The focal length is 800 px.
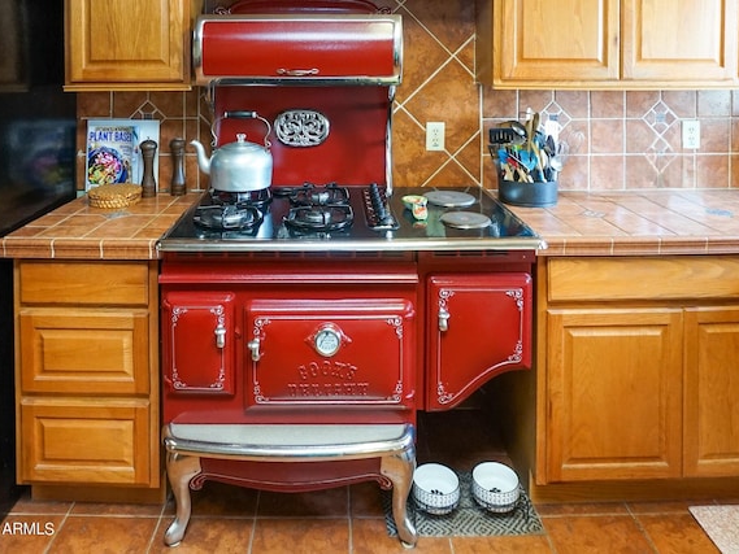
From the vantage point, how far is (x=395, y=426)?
2.06 m

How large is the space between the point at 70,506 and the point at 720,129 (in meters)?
2.41

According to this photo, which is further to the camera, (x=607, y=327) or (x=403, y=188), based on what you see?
(x=403, y=188)

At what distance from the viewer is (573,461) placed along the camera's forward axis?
7.16 ft

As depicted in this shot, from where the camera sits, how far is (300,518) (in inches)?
86.9

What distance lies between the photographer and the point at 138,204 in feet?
8.20

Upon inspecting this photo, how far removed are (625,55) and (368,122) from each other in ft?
2.71

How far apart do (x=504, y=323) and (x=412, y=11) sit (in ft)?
3.90

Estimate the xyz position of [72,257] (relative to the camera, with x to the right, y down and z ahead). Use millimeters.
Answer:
(-757, -50, 2040)

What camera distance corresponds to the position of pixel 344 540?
2.10 meters

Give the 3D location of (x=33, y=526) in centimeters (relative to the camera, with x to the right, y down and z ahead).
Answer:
(-90, 67, 215)

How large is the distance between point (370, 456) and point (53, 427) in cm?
85

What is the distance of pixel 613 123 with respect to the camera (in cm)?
274

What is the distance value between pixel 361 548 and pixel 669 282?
1.06 m

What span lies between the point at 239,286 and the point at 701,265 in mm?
1198

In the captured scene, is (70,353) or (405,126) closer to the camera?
(70,353)

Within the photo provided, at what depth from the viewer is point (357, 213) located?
2323 mm

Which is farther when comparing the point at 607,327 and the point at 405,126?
the point at 405,126

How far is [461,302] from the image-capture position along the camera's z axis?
6.73 ft

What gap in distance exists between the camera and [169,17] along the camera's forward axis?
234 cm

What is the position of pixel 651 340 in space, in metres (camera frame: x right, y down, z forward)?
(0.75, 0.17, 2.11)
